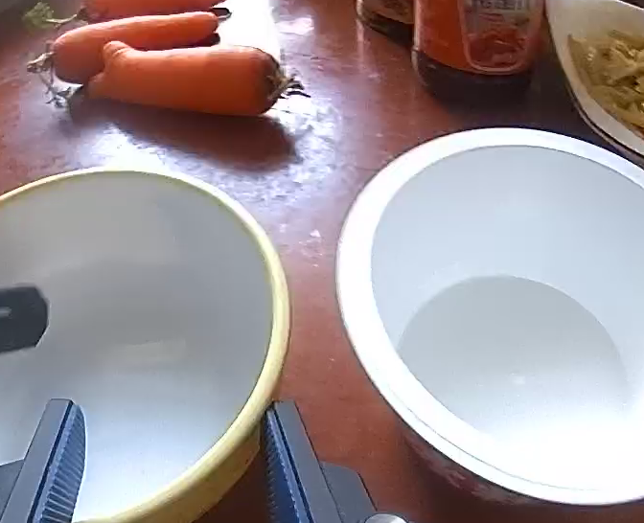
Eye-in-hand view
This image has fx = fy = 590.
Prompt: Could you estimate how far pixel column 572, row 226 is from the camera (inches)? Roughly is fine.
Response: 7 inches.

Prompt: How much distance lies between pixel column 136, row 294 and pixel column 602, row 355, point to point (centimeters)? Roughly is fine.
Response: 14 centimeters.

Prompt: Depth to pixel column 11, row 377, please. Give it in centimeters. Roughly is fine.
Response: 15 centimeters.

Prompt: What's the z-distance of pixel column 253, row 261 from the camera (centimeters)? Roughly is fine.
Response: 15 centimeters.

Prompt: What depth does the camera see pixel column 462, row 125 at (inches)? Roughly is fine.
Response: 10 inches.

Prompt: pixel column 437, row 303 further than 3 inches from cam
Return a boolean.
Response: True

